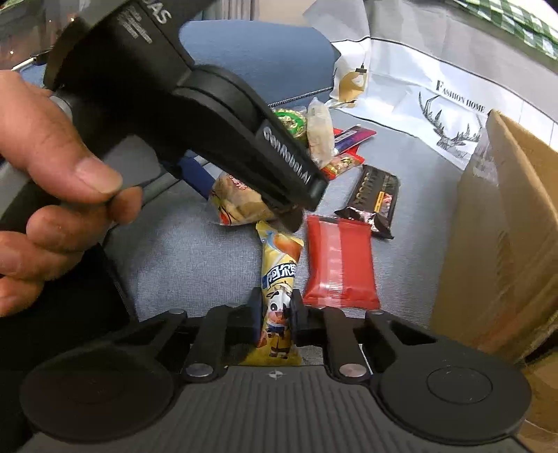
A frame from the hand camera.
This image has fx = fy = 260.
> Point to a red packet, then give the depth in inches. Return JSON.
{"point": [338, 265], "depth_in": 7.3}
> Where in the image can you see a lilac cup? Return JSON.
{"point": null}
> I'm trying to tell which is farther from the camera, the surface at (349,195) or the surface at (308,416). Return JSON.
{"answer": "surface at (349,195)"}
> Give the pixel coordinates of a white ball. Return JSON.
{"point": null}
